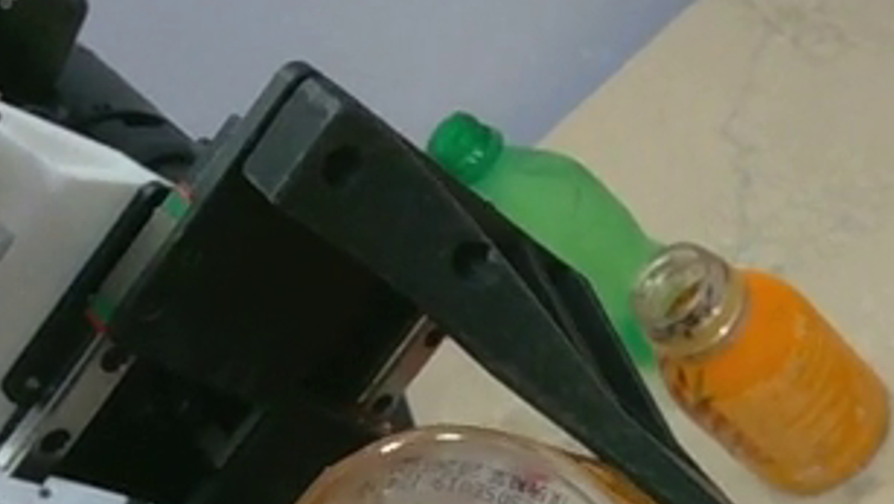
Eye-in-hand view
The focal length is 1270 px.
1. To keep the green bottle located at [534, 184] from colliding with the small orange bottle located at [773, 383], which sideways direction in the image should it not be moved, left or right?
right
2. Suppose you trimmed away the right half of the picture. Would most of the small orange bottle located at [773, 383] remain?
no
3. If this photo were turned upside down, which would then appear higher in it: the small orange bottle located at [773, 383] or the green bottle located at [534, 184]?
the small orange bottle
